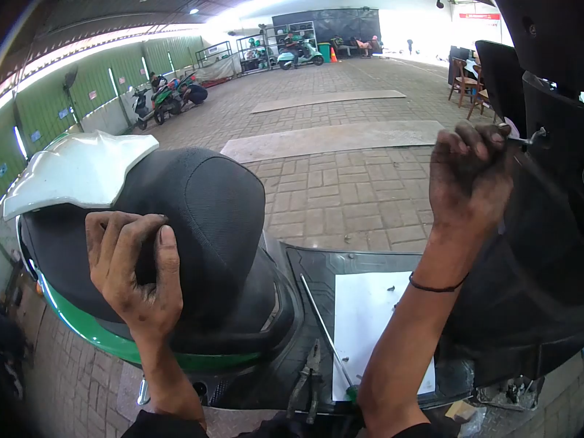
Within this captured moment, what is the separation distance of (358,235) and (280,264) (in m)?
0.68

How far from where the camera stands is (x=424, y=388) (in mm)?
278

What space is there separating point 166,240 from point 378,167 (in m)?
1.57

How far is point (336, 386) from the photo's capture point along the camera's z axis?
0.33m

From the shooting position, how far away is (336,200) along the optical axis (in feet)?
4.43

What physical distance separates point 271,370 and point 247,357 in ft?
0.20

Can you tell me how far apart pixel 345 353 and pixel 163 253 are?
388 mm

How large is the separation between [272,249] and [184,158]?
394mm

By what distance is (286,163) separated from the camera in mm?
1804

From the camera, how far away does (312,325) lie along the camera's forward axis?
17.12 inches

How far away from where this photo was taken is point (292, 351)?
1.304ft

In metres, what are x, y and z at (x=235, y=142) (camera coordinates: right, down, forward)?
(-0.632, -0.839, 2.336)

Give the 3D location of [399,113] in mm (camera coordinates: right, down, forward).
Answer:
(1278, -1281, 2272)

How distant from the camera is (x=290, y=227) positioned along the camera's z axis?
125.6cm

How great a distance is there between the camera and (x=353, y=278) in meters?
0.51

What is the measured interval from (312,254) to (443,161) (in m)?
0.44

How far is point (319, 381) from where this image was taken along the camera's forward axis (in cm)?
33.9

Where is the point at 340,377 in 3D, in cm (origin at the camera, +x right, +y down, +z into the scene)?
(8.7, 30.6, 34.6)
